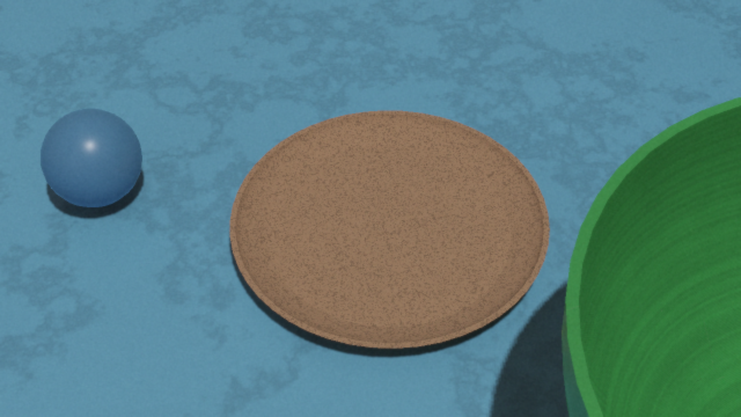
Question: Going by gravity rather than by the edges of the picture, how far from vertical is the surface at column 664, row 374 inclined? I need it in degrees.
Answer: ~42°

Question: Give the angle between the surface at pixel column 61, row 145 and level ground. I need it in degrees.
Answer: ~36°

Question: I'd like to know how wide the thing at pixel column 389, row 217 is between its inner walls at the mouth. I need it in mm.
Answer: ~131 mm

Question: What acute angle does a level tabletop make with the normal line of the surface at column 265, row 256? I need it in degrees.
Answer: ~70°

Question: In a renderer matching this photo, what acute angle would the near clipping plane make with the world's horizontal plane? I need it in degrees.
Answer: ~43°

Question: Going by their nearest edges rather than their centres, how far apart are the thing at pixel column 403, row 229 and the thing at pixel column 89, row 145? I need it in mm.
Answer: ~43 mm

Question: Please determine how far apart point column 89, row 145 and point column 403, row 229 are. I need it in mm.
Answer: ~136 mm

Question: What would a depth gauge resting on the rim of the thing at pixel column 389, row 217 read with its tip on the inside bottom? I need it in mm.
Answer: ~7 mm

